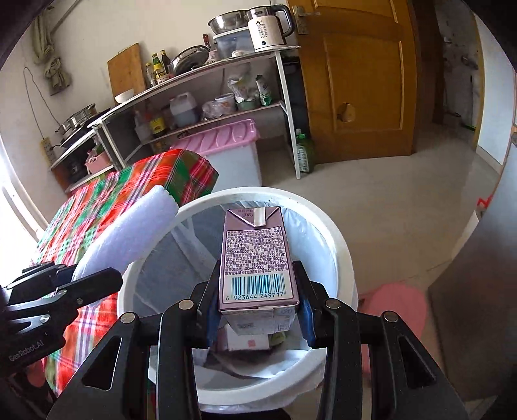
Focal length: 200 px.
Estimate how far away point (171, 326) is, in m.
0.062
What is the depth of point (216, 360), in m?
0.183
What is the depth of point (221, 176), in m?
1.009
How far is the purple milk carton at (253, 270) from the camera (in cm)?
9.7
